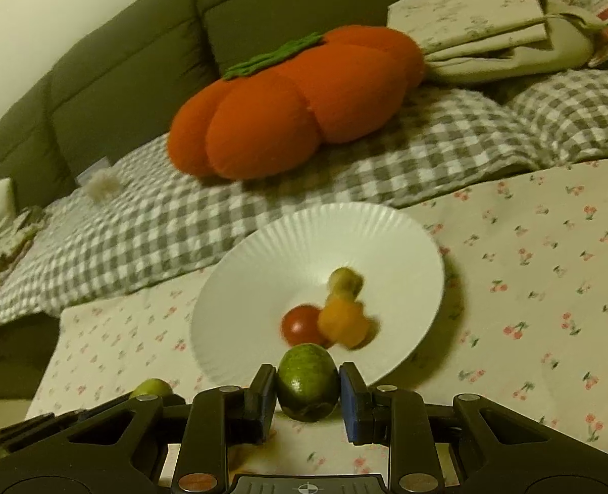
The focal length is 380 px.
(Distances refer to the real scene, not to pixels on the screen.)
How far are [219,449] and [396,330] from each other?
197 mm

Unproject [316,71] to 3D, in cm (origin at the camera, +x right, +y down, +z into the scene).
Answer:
(1.3, -18.5, 36.8)

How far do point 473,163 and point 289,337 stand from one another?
0.244 metres

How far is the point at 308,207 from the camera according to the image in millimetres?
367

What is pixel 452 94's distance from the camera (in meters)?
0.457

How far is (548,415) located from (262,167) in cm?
33.8

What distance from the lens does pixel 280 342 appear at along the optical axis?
29.7 cm

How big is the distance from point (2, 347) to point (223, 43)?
0.888 m

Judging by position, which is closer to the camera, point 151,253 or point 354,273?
point 354,273

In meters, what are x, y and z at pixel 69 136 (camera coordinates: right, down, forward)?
(-0.698, -0.348, 0.938)

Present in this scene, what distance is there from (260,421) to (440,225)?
284 millimetres

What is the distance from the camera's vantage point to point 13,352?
654 mm

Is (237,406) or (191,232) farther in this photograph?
(191,232)

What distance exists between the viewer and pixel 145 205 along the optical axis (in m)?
0.497

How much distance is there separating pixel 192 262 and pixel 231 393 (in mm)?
351

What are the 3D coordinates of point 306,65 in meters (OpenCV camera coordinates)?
(0.002, -0.198, 0.379)

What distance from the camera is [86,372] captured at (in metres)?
0.384

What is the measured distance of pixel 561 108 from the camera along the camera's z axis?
34.6 cm

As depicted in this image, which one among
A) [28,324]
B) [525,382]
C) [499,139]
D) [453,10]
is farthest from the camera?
[28,324]

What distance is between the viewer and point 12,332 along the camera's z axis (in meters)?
0.597

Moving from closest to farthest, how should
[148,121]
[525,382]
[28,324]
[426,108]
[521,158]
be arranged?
[525,382] → [521,158] → [426,108] → [28,324] → [148,121]

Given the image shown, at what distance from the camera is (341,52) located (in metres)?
0.373
